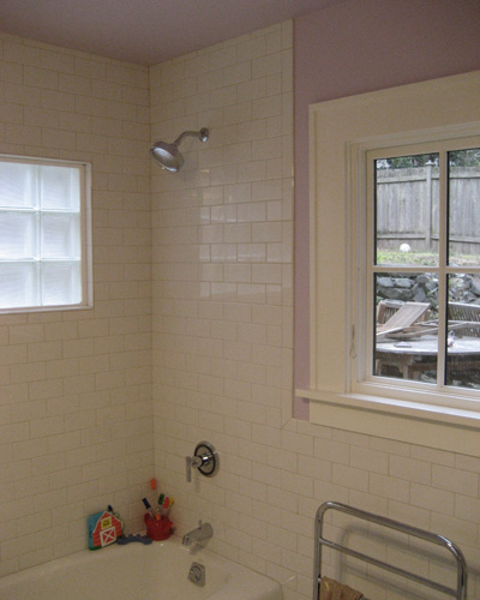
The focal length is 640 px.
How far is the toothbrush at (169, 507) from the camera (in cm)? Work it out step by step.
Edges: (169, 497), (169, 516)
Physical size parallel to the image plane ≈ 9.4 cm
Size in pixels = 516 − 497 = 19 px
Distance = focal length × physical size / size in pixels = 640 × 9.4 / 19 = 316.6 cm
